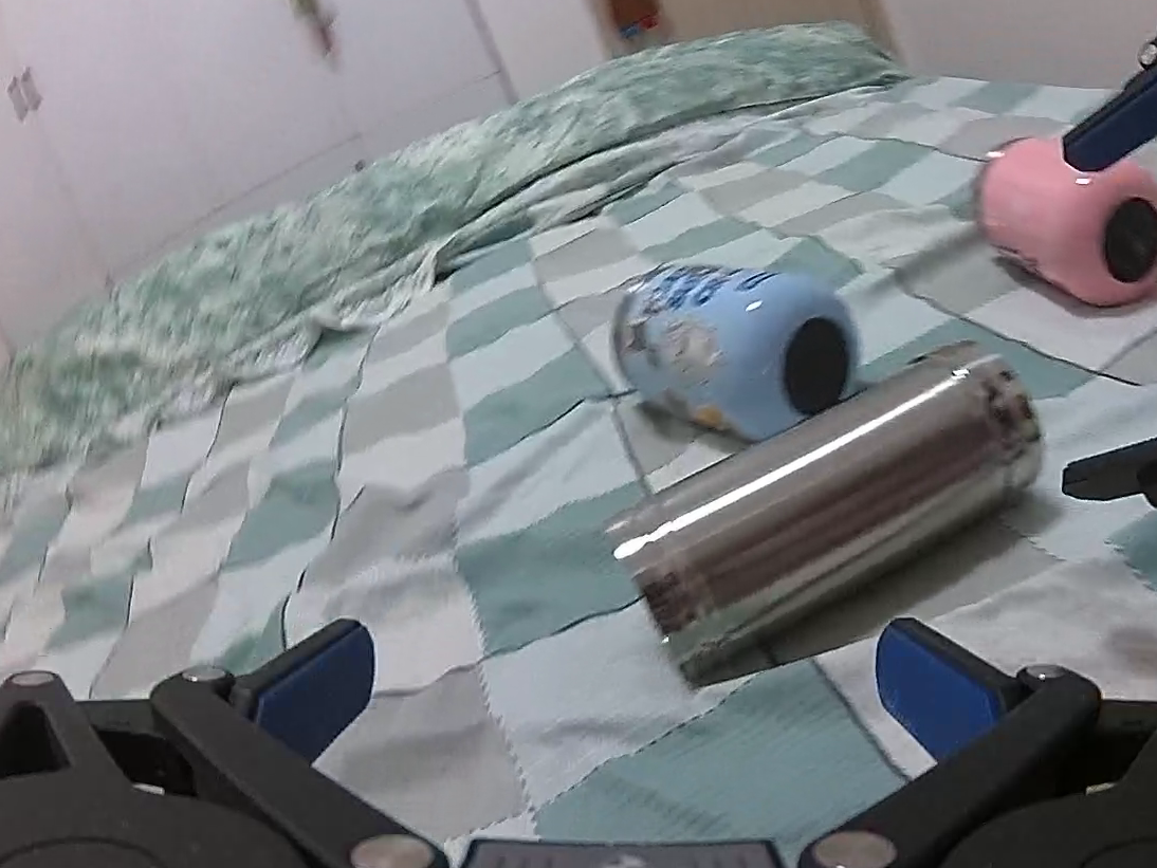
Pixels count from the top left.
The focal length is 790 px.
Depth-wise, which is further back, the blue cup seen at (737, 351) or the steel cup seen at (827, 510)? the blue cup
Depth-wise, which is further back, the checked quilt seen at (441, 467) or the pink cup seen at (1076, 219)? the checked quilt
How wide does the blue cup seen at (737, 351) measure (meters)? approximately 0.078 m
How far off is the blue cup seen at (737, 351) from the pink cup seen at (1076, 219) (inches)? approximately 7.4 in
